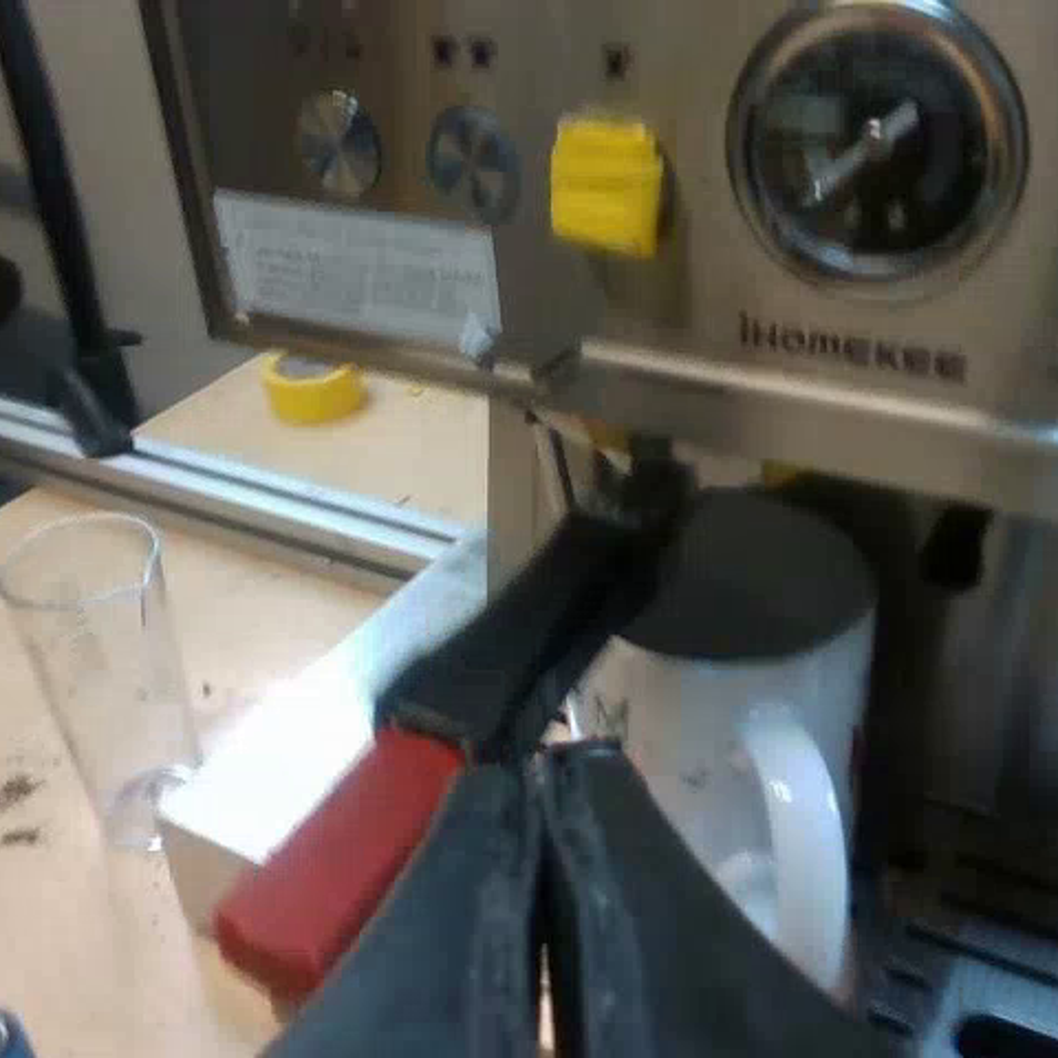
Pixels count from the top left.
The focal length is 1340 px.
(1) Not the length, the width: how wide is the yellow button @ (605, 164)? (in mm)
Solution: 20 mm
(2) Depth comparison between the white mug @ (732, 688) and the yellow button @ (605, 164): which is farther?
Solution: The white mug
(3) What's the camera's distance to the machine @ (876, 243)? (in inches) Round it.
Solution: 9 in
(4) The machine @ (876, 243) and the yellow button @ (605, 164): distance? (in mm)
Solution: 48 mm
